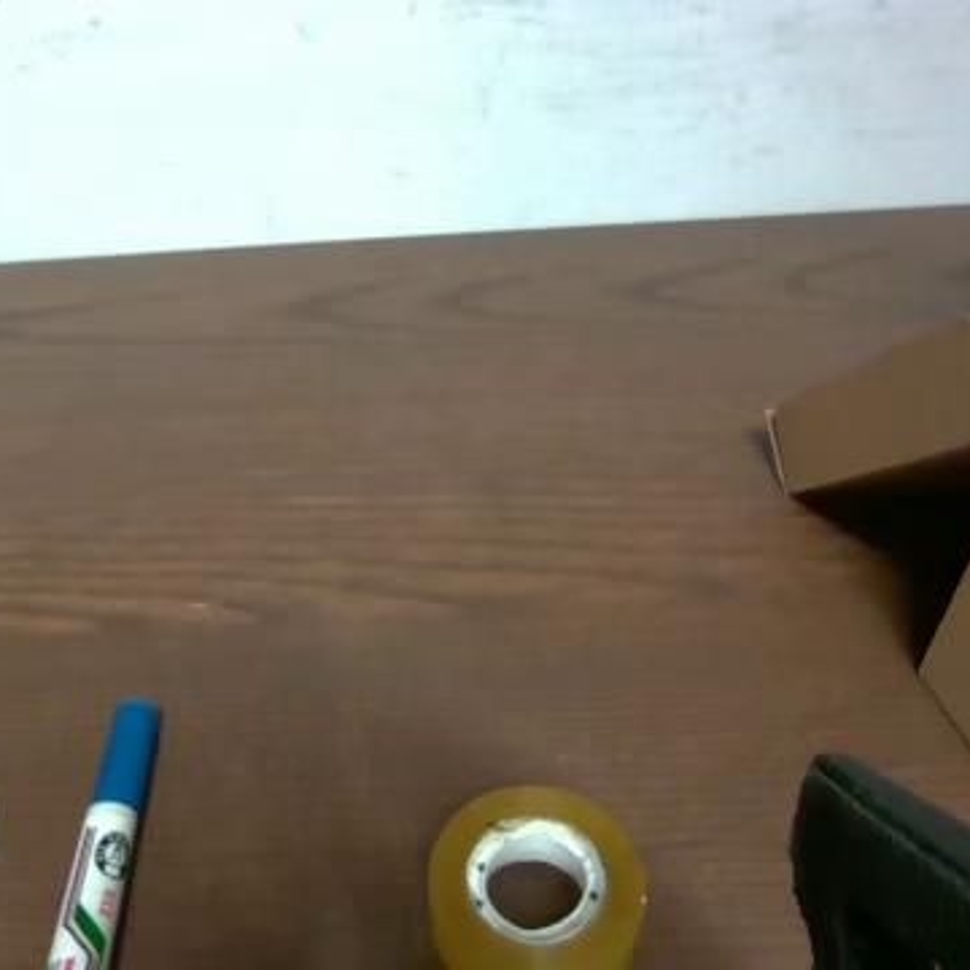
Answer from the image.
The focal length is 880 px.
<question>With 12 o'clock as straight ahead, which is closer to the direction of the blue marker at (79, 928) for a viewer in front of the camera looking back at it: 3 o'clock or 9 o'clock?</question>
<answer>3 o'clock</answer>
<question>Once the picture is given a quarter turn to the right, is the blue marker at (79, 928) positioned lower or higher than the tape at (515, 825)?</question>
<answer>higher</answer>
